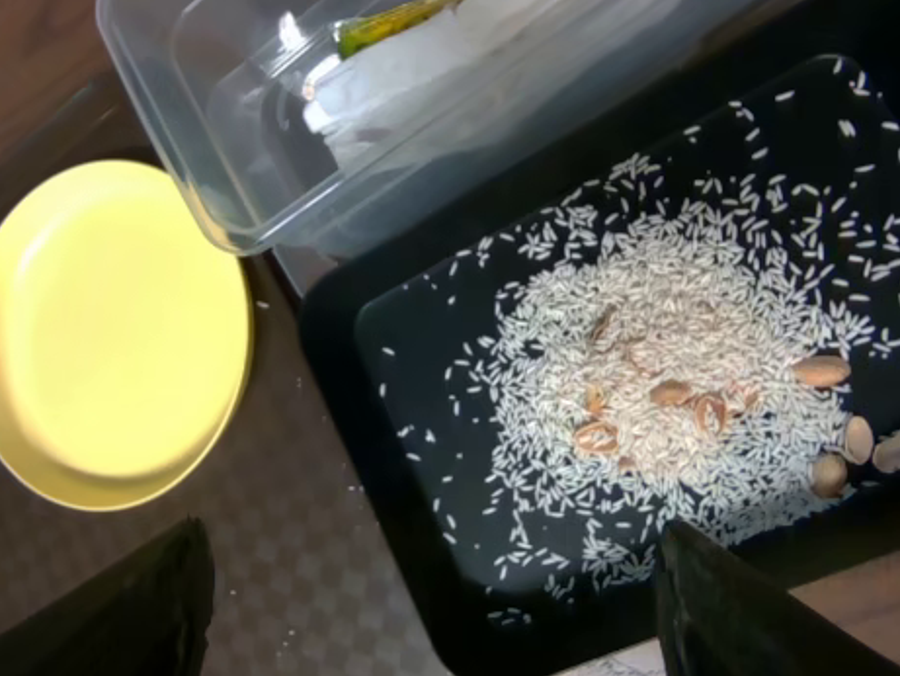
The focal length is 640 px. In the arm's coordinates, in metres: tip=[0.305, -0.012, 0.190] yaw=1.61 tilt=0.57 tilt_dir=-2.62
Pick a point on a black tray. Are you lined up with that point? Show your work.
Black tray: at (893, 34)
Where the gripper would land: (553, 453)
Gap right in the picture ≈ 0.133 m
Gap up in the picture ≈ 0.165 m
Picture right, in the arm's axes = (cos(yaw), sin(yaw)) = (cos(1.61), sin(1.61)) = (-0.039, 0.999)
Picture up, in the arm's axes = (-sin(yaw), cos(yaw)) = (-0.999, -0.039)
Move = gap right * picture right + gap up * picture up = 0.133 * (-0.039, 0.999) + 0.165 * (-0.999, -0.039) = (-0.170, 0.126) m
Goal = tip + move = (0.305, -0.012) + (-0.170, 0.126) = (0.135, 0.114) m
Length of the move = sqrt((-0.170)^2 + 0.126^2) = 0.212 m
Lined up (within 0.02 m)? 0.212 >= 0.02, so no
